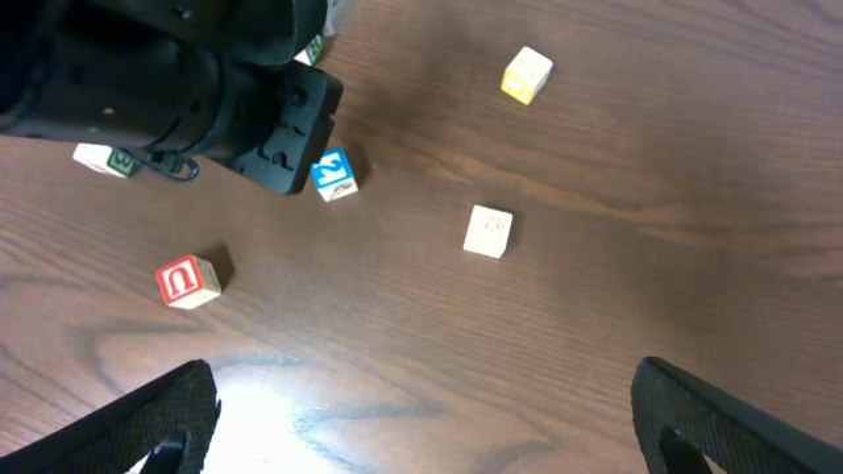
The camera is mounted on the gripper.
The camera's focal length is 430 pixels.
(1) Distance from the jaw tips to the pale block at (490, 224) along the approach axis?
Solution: Around 22.8 cm
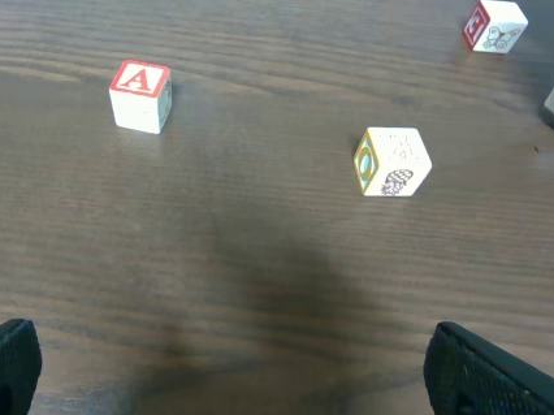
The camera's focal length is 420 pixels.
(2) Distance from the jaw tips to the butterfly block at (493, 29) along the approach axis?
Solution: Around 28.3 cm
